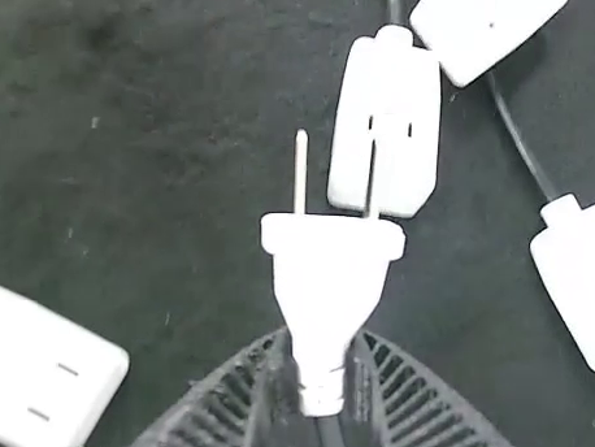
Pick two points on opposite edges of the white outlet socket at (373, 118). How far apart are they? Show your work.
Physical span ≈ 3.1 cm
Opposite edges: (337, 115), (439, 125)
Span in the image = √((439 - 337)² + (125 - 115)²) = 102 px
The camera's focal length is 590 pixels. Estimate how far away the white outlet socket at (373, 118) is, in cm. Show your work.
Depth = focal length · physical span / span in the image = 590 · 3.1 / 102 = 17.9 cm
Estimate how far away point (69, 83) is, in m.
0.18
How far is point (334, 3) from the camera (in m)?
0.20
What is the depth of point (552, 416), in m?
0.19
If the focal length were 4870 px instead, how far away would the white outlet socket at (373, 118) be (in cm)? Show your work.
Depth = focal length · physical span / span in the image = 4870 · 3.1 / 102 = 148.0 cm
